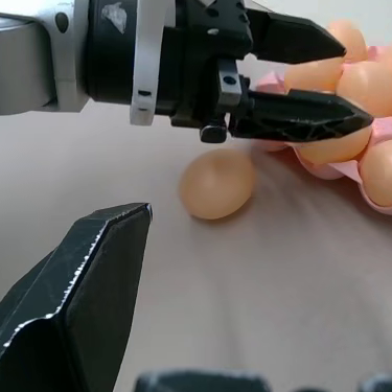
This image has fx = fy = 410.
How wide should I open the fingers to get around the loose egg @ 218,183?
About 4.5 centimeters across.
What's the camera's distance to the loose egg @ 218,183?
Its depth is about 24.2 centimeters.
